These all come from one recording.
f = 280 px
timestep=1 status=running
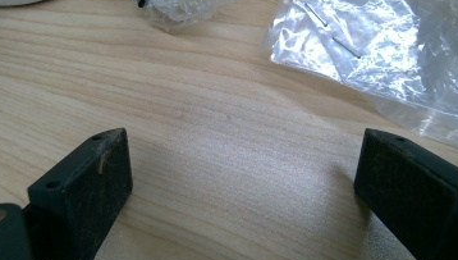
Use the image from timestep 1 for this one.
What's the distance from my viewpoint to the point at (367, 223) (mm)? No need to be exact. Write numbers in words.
ninety-seven millimetres
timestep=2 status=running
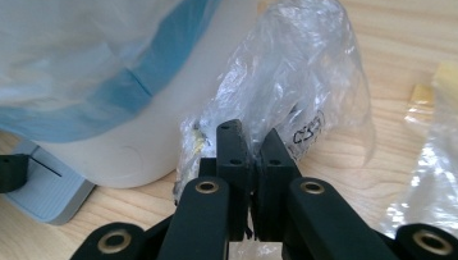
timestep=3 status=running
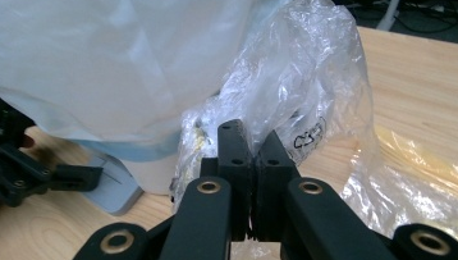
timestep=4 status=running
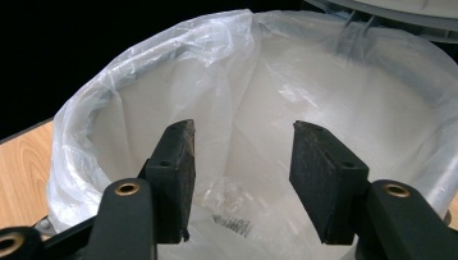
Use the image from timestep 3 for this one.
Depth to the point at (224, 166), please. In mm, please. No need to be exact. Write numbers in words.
eighty-one millimetres
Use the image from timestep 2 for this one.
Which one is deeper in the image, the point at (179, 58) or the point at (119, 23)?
the point at (179, 58)
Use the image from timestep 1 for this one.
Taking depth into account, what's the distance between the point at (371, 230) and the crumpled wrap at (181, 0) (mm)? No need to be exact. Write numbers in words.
one hundred twenty millimetres
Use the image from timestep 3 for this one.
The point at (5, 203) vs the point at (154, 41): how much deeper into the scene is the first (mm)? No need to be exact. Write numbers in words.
sixty-seven millimetres
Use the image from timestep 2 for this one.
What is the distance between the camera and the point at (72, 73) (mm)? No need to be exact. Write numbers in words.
eighty millimetres
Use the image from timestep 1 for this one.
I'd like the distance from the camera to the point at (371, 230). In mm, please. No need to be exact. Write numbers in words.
ninety-six millimetres
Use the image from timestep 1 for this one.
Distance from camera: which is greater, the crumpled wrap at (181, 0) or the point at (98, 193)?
the crumpled wrap at (181, 0)
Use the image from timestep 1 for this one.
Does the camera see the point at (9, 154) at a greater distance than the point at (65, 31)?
no
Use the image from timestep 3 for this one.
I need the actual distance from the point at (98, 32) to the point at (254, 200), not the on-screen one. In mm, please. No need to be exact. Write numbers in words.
ninety-four millimetres
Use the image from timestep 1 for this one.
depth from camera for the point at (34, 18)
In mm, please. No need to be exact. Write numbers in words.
one hundred thirty-six millimetres
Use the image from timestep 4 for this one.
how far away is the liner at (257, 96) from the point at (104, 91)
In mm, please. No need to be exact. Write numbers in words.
one hundred forty-one millimetres
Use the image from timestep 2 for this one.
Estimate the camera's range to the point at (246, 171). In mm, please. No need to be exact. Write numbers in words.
eighty-two millimetres
